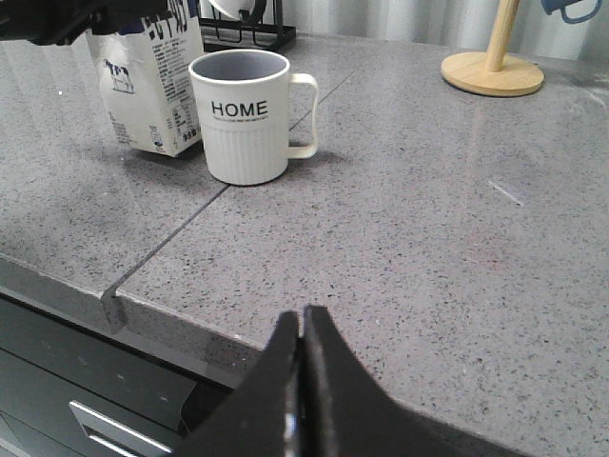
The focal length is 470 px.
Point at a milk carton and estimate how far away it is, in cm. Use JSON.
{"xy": [143, 61], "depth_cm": 37.0}
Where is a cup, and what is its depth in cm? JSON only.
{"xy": [240, 85], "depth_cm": 35.5}
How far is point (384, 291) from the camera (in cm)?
31.1
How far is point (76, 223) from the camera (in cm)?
37.5
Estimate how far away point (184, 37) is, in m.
0.384
